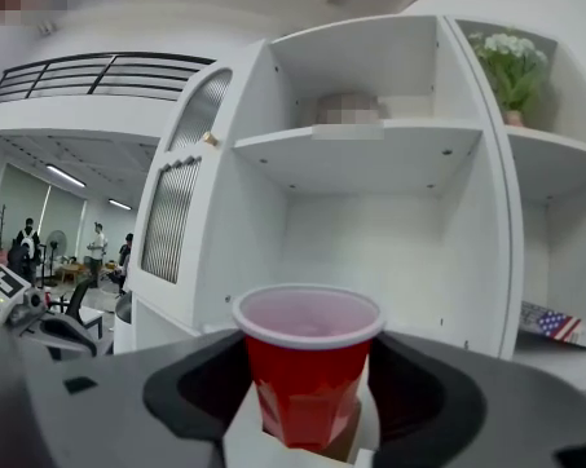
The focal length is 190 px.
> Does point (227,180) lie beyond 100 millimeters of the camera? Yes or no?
Yes
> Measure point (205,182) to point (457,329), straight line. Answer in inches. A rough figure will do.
19 inches
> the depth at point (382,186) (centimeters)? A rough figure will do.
Its depth is about 39 centimeters.
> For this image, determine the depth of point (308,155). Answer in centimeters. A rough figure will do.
Its depth is about 33 centimeters.
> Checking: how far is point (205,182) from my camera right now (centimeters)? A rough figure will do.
That's 33 centimeters.
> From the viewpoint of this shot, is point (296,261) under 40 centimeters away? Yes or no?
No
